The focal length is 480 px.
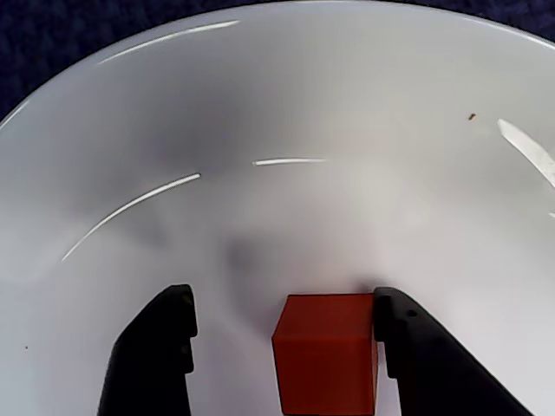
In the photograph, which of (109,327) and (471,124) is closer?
(471,124)

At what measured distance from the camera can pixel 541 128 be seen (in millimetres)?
78

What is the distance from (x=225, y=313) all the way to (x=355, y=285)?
0.112 feet

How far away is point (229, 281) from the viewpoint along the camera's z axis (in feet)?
0.373

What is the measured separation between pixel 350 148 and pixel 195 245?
4.3cm

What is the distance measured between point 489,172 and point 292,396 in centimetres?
6.2

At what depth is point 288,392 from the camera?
0.307 ft

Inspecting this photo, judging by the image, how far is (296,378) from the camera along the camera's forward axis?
0.305ft

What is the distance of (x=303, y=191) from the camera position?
0.332ft

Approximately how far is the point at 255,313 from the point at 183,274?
21 millimetres

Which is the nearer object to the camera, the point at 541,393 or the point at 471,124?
the point at 471,124

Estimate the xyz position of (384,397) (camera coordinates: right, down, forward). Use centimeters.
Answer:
(2.1, 5.6, 12.7)

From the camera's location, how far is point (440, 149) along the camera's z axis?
0.290 feet

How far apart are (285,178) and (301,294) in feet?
0.097

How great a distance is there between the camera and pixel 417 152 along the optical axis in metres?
0.090

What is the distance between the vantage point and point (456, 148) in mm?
87

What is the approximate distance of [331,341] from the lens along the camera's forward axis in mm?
91

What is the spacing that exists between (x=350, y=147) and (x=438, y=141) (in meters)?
0.017

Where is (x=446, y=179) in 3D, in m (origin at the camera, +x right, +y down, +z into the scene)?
(0.027, -0.005, 0.094)

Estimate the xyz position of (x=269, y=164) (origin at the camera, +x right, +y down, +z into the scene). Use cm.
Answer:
(-0.9, -0.8, 9.9)
